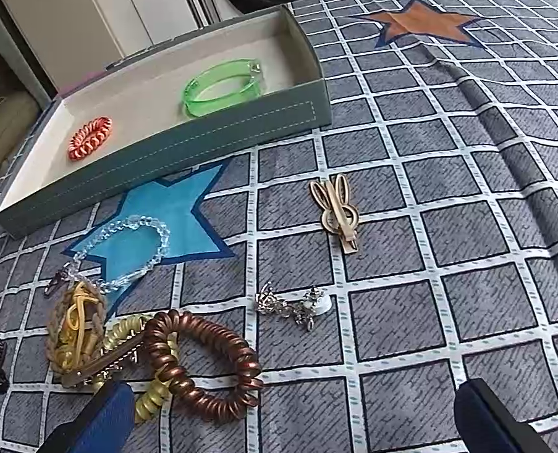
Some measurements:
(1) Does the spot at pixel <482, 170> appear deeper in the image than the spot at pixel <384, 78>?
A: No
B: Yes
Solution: A
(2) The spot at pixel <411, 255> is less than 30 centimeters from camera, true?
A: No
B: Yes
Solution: B
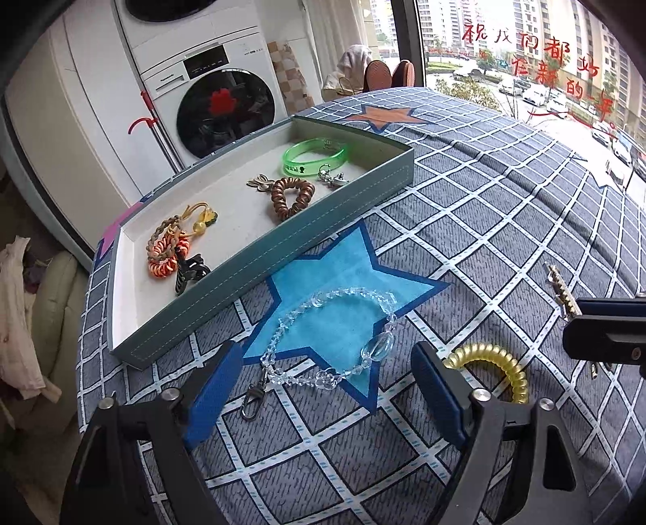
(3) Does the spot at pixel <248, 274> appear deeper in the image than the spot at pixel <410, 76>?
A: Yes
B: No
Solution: B
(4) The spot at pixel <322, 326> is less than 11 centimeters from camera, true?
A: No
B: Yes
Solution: A
